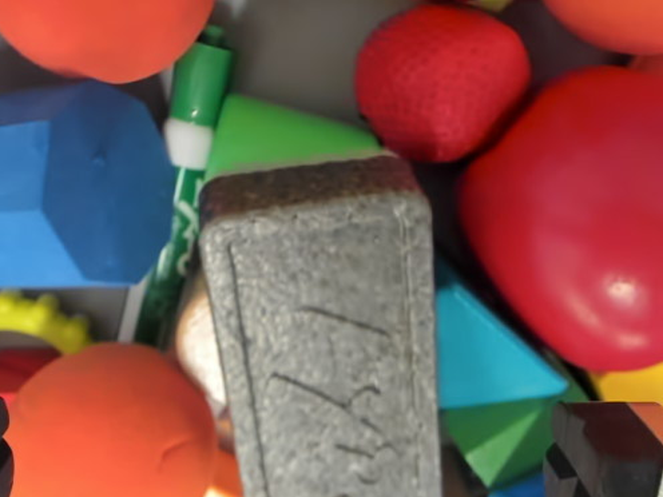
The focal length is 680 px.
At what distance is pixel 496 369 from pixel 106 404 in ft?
0.331

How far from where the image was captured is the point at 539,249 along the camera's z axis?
16.6 cm

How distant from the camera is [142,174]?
185mm

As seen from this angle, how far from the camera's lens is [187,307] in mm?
187

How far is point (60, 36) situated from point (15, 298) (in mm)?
97

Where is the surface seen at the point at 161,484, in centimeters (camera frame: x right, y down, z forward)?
(-4.2, 5.8, 17.2)

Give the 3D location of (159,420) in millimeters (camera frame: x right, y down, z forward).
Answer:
(-43, 43, 174)

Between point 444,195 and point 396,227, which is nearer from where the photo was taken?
point 396,227

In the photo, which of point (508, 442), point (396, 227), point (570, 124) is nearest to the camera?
point (396, 227)

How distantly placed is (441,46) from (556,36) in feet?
0.191

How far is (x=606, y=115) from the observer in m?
0.165

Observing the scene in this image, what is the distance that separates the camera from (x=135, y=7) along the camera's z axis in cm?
15.5

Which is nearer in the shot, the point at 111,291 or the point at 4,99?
the point at 4,99

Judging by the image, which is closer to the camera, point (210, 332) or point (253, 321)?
point (253, 321)

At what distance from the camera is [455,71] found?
0.560 ft

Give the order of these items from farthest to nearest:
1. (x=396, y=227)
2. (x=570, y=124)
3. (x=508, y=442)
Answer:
(x=508, y=442) → (x=570, y=124) → (x=396, y=227)

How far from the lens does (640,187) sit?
0.521 feet

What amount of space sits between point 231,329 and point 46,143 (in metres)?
0.059

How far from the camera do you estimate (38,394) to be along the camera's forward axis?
0.572 feet

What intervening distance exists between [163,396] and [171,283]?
4.4 centimetres

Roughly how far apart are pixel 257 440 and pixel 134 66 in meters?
0.095

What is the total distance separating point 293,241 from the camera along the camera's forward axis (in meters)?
0.146

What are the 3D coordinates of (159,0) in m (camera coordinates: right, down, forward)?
(-0.039, -0.057, 0.158)
